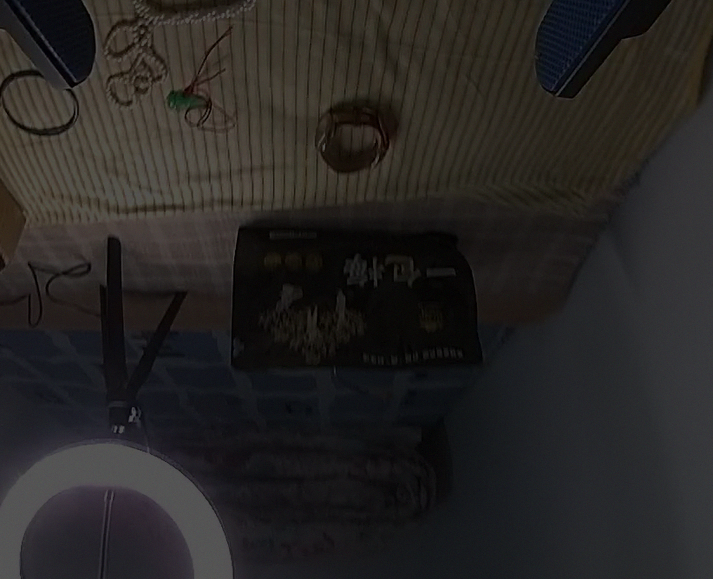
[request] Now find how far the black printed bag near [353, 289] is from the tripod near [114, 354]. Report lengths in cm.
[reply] 26.3
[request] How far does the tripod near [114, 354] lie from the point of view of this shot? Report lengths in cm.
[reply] 52.5
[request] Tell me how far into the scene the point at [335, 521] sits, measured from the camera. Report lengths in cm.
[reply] 116.9
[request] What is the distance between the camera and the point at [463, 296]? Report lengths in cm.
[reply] 52.6
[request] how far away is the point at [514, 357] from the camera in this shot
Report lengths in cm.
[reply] 85.5
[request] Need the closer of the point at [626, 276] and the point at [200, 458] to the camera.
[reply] point at [626, 276]
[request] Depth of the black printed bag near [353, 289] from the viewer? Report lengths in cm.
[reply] 51.6
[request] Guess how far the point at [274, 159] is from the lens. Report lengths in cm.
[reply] 43.9
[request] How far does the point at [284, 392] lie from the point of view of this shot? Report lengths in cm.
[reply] 102.8
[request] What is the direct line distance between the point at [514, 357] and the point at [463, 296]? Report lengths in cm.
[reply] 37.9
